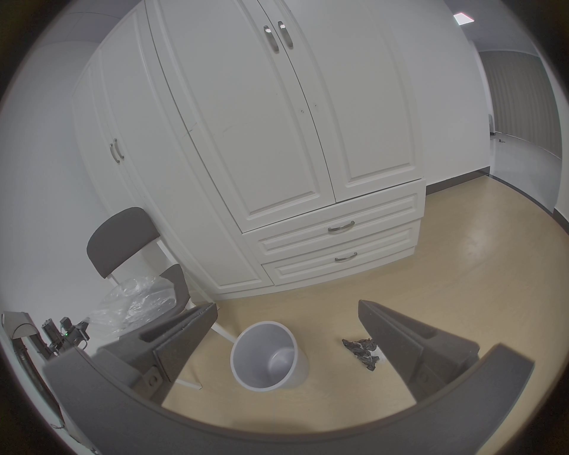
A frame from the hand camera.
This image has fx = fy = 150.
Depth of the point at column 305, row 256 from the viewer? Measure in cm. 69.3 cm.
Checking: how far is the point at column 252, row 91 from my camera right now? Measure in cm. 36.6 cm.
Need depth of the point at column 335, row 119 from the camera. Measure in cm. 40.4 cm.
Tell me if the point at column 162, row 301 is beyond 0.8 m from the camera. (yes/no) No.
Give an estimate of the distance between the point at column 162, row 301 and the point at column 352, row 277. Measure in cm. 84.5 cm.
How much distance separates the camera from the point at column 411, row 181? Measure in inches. 19.1 in.
